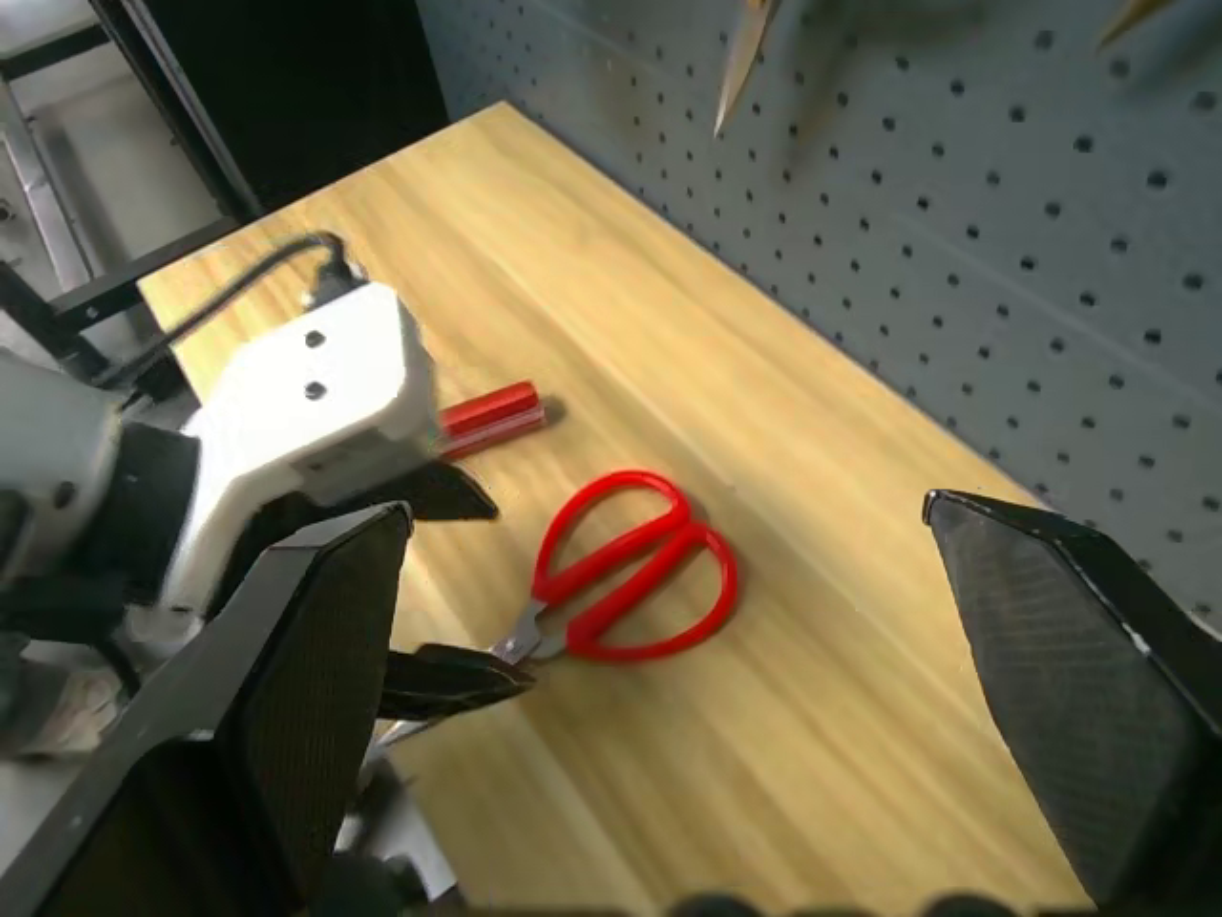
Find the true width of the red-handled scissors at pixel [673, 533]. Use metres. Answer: 0.088
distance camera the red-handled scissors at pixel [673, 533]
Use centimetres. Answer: 34.2
